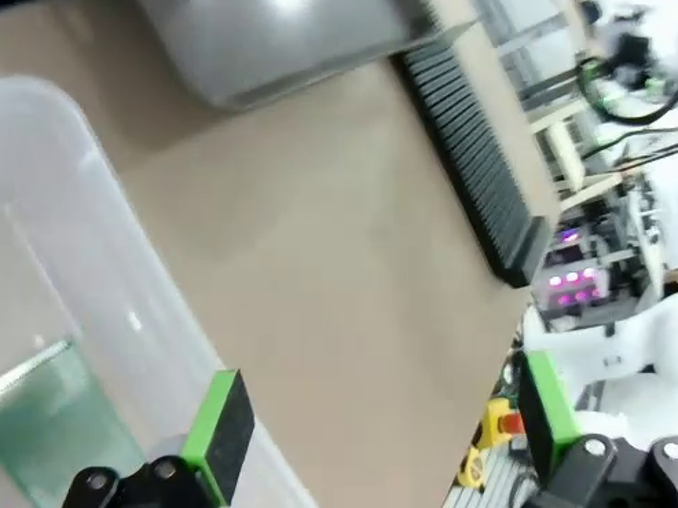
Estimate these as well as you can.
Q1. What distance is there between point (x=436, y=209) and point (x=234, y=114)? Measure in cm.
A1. 30 centimetres.

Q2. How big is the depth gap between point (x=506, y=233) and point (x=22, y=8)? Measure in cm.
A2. 44 centimetres.

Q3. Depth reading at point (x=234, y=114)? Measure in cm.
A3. 41 centimetres.

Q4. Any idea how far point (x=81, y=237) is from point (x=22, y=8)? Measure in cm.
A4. 19 centimetres.

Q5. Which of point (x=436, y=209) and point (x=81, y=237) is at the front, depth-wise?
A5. Point (x=81, y=237).

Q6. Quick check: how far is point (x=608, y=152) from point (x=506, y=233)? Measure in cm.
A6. 194 centimetres.

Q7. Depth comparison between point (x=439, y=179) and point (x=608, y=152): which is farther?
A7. Point (x=608, y=152).

